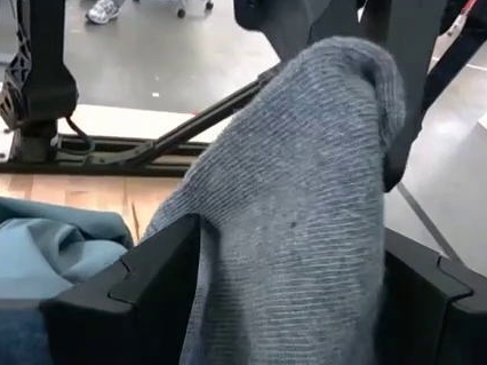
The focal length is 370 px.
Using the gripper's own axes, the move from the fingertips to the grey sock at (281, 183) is 0.000 m to the right, 0.023 m up and 0.021 m back.
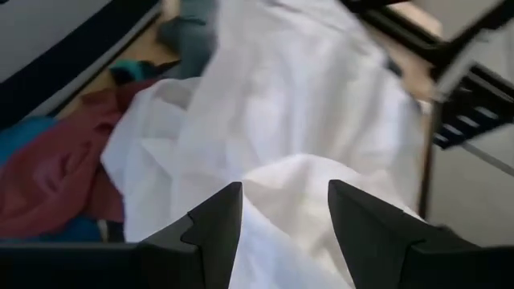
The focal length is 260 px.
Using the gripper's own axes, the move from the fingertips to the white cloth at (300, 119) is 0.019 m to the right, 0.010 m up and 0.085 m forward.
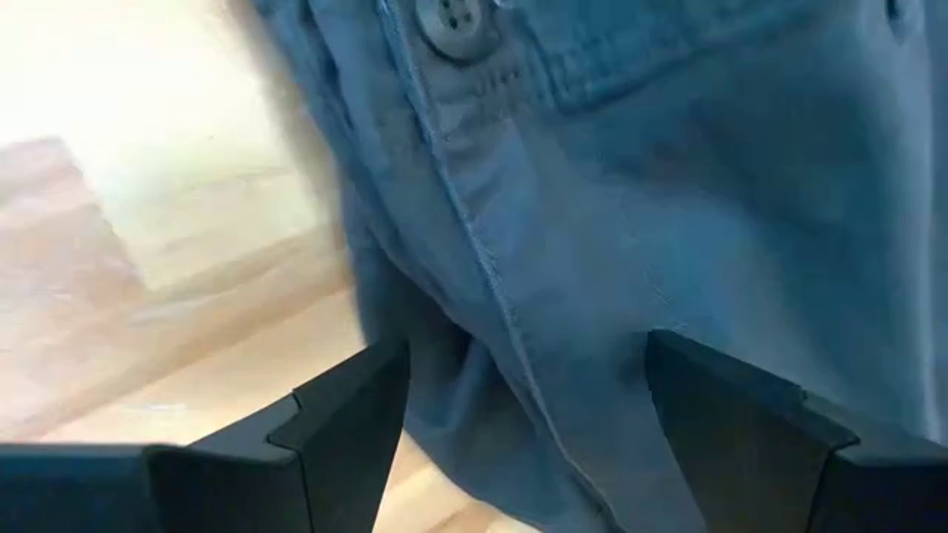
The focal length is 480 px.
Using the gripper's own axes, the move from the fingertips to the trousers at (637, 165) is 0.030 m to the right, 0.039 m up and 0.025 m forward.
